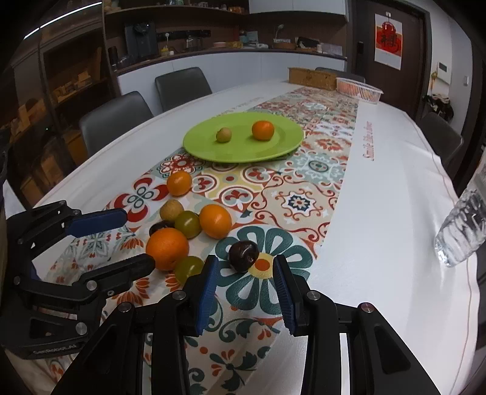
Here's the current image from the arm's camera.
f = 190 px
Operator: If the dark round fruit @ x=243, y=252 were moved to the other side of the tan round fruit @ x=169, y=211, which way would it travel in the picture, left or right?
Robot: Left.
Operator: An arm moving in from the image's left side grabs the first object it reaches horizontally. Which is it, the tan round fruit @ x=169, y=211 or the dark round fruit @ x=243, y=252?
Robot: The tan round fruit.
